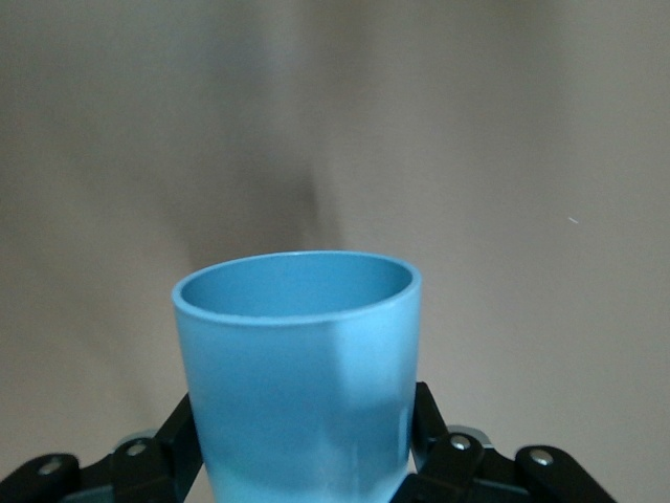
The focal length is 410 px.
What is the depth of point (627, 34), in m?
0.257
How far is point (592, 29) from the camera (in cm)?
25.4
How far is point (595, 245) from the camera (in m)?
0.267
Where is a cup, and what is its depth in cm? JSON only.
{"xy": [298, 341], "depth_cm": 10.1}
